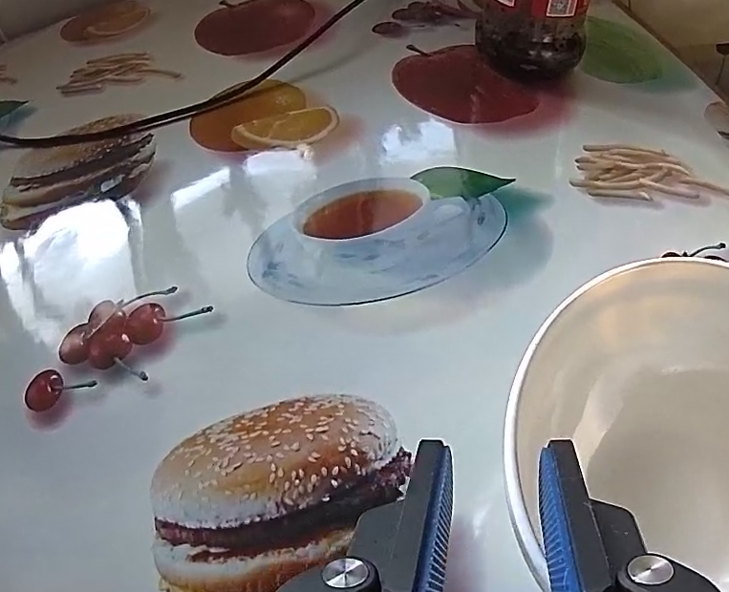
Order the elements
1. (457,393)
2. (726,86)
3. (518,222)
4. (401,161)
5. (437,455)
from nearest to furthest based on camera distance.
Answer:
1. (437,455)
2. (457,393)
3. (518,222)
4. (401,161)
5. (726,86)

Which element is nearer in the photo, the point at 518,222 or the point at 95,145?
the point at 518,222

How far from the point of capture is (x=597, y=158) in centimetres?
27.0

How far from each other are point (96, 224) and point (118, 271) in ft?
0.117

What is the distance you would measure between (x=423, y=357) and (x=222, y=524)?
92mm

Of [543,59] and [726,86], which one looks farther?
[726,86]

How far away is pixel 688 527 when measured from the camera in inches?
5.21

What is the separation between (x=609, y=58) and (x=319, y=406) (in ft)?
0.928

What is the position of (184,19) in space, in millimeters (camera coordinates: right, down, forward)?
(-137, -195, 376)

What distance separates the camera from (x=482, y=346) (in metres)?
0.211

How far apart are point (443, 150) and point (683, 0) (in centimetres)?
29.9

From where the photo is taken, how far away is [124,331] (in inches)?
8.79

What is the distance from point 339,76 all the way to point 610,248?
0.179m

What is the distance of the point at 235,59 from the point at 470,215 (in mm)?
190

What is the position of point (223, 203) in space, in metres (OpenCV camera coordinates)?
(-0.065, -0.041, 0.261)

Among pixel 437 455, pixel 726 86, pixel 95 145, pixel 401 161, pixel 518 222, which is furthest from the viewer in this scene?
pixel 726 86

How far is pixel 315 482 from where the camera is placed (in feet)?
0.606

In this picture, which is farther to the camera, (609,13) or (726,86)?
(726,86)

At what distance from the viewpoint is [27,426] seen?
0.200 metres

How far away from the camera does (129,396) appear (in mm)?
206

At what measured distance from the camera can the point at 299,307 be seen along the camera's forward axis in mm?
226

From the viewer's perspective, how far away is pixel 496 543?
0.554 ft

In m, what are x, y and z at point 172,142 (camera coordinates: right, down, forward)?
(-0.103, -0.079, 0.290)
